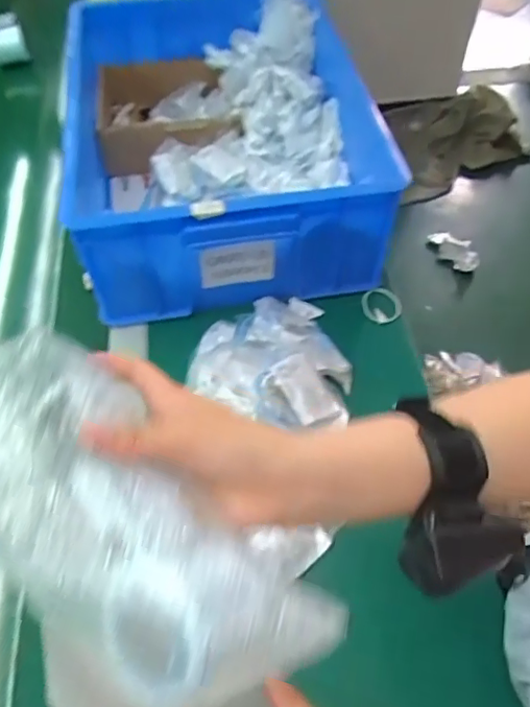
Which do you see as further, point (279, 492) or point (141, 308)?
point (141, 308)

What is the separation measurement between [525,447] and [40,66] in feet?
3.292

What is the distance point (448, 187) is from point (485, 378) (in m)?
0.777

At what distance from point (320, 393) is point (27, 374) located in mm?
344

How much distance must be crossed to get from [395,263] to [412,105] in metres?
0.666

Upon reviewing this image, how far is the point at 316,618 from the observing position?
0.250 meters

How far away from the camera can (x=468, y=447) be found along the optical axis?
0.330 meters

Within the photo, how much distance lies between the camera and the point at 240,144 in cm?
77.9

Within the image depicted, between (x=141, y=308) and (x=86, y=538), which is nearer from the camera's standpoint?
(x=86, y=538)

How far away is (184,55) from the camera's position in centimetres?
82.4

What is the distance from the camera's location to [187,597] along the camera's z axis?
255 millimetres

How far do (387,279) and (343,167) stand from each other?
93.0cm

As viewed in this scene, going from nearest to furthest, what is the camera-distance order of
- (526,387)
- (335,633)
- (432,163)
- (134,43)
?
(335,633) < (526,387) < (134,43) < (432,163)

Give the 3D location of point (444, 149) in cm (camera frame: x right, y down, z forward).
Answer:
(61.7, -69.8, 200.7)

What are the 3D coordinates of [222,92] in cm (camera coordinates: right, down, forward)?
(-5.8, -35.7, 79.6)

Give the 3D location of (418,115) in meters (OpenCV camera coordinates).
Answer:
(0.518, -0.802, 1.968)

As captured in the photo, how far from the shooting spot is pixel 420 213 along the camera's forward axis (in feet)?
5.988

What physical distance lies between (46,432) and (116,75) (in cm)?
74.0

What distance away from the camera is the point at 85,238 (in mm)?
561

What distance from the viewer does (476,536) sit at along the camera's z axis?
1.045 ft

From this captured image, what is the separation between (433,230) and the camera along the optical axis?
181.3cm

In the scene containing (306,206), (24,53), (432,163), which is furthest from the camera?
(432,163)

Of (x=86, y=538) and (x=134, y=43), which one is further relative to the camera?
(x=134, y=43)
